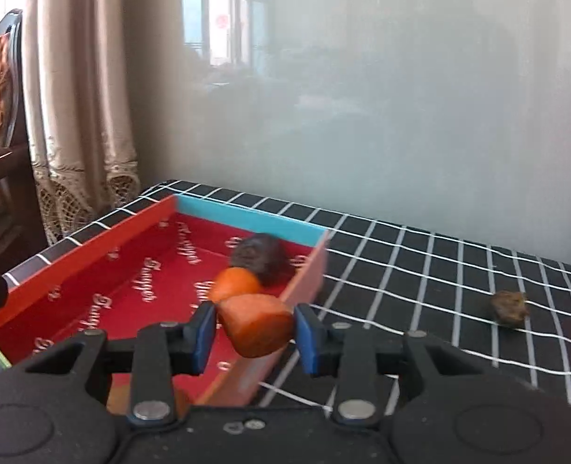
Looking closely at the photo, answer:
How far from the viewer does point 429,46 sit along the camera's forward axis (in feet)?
1.209

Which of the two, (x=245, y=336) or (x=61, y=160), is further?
(x=61, y=160)

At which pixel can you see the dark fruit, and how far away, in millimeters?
(262, 258), 305 millimeters

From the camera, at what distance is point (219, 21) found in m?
0.464

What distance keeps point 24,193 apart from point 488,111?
2.744 feet

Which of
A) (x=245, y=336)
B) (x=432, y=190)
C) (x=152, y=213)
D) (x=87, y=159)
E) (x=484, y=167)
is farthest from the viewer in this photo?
(x=87, y=159)

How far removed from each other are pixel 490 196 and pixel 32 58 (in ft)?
2.468

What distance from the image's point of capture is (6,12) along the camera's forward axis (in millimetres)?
790

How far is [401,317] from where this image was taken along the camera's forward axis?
288mm

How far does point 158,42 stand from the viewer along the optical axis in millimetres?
519

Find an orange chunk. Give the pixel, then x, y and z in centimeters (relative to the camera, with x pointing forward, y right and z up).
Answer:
(260, 324), at (11.8, -0.9, -3.2)

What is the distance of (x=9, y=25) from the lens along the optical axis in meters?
0.524

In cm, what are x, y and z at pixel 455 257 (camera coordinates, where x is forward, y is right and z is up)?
(37.6, 20.1, -3.1)

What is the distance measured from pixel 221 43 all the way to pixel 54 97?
0.961 feet

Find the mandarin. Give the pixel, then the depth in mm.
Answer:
(234,282), 258 mm

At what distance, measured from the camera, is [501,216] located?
41.3 centimetres

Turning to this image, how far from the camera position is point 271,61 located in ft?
1.522

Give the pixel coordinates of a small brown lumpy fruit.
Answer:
(510, 308)

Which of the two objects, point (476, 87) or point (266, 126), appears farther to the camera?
point (266, 126)

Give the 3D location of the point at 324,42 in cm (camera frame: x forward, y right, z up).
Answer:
(42.2, 5.7, 25.6)

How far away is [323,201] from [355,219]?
0.080 metres
